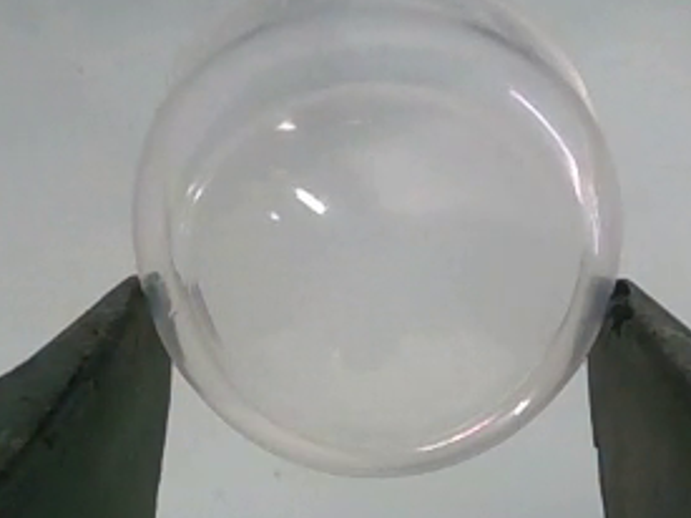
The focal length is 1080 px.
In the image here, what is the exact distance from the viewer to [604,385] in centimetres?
13.1

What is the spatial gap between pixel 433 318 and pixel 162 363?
3.6 centimetres

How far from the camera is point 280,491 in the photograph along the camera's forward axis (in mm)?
248

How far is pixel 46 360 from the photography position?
11.3cm

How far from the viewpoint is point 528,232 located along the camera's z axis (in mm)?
142

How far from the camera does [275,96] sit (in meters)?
0.142

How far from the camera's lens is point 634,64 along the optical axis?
0.563 feet

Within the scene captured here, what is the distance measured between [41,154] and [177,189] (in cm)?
6.3

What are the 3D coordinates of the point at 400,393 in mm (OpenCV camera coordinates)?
(8, 18, 147)

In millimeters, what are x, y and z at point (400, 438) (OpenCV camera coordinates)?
(8, 24, 149)

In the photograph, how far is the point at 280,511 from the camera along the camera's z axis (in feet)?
0.828

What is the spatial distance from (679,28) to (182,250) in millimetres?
85

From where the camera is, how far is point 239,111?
0.144 meters

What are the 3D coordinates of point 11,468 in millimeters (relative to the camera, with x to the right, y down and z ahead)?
(-26, 16, 86)

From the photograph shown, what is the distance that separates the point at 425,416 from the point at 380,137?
0.126ft

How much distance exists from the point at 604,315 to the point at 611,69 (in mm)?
49

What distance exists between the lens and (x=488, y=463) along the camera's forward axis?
234 millimetres
